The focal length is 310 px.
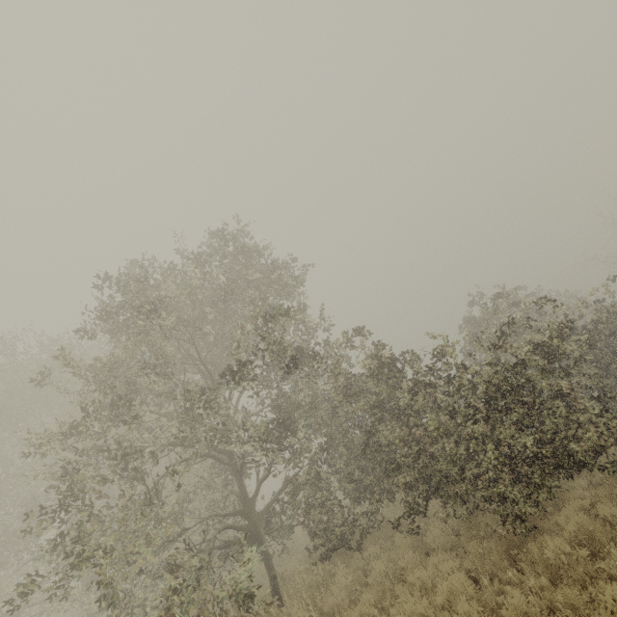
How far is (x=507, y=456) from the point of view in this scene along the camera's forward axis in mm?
6660

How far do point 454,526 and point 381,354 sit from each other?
5.04m

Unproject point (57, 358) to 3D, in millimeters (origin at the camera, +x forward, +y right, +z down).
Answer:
(7172, -5838, 1154)

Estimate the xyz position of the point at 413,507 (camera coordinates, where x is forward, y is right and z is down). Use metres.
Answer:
(8.21, 2.78, 5.30)

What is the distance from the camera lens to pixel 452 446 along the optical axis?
7188 mm

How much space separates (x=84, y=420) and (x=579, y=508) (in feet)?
37.1

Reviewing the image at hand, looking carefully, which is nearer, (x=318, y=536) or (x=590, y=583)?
(x=590, y=583)

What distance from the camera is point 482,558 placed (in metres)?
6.29

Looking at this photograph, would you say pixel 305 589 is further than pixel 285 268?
No

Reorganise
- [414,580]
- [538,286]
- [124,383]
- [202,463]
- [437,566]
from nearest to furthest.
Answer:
[414,580]
[437,566]
[124,383]
[202,463]
[538,286]

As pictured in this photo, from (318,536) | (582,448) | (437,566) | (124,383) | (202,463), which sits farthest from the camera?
(202,463)

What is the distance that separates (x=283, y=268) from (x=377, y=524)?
970 cm

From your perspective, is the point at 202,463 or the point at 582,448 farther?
the point at 202,463

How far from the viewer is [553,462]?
19.8 ft

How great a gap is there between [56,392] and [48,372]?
31.8ft

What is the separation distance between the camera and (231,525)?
908cm

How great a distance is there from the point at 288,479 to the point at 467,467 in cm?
565

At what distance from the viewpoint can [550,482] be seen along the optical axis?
6230mm

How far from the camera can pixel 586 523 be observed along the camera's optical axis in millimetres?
5215

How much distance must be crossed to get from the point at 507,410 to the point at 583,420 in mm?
1468

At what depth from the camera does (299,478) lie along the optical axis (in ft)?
33.4

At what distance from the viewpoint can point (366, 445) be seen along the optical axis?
30.8 feet

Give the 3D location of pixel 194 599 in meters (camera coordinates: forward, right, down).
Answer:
(6.50, -2.41, 6.13)
